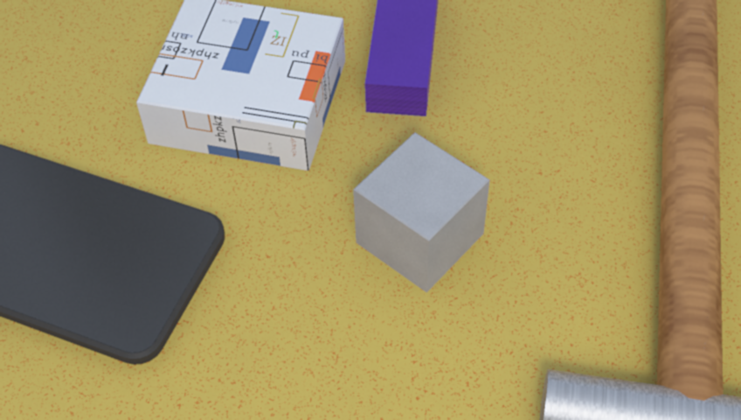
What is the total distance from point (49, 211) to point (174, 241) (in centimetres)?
6.0

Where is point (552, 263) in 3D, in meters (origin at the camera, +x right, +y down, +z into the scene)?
(0.079, 0.023, 0.473)

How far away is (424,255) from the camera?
0.444 metres

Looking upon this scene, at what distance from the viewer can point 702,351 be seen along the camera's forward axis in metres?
0.418

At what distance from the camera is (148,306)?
17.90 inches

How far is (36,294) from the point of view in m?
0.459

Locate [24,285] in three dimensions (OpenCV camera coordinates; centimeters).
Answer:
(-14.6, 3.2, 46.2)

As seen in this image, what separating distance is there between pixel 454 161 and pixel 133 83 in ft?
0.585

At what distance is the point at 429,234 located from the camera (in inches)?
17.13

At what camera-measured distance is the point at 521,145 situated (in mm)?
512

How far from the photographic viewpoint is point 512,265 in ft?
1.552

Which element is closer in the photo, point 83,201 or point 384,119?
point 83,201

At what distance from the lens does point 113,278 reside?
0.463 metres

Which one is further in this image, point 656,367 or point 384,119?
point 384,119

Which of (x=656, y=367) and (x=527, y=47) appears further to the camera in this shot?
(x=527, y=47)

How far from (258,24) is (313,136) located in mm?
64

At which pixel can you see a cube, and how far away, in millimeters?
(420, 211), 442 millimeters

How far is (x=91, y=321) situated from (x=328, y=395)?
0.103 m
